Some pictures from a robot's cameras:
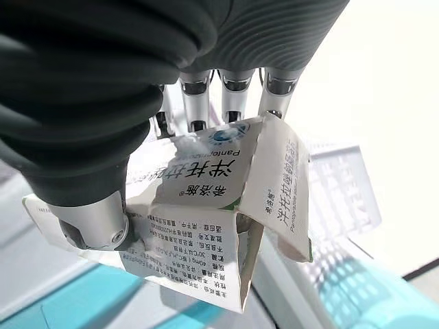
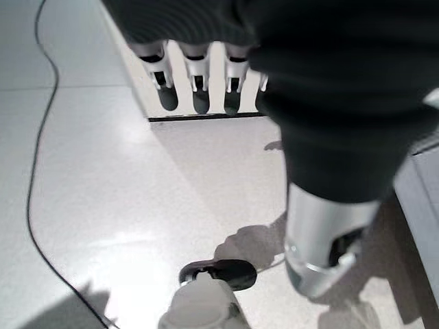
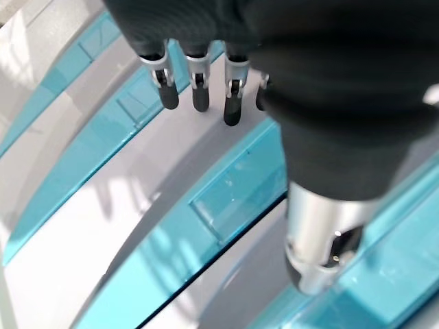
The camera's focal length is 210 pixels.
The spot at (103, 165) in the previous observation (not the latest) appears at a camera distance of 0.591 m.
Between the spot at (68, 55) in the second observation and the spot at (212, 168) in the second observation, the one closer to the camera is the spot at (212, 168) in the second observation.
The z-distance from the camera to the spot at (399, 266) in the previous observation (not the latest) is 0.500 m.
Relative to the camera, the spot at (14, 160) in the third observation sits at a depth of 0.254 m.
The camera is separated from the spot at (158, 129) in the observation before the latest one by 0.638 m.
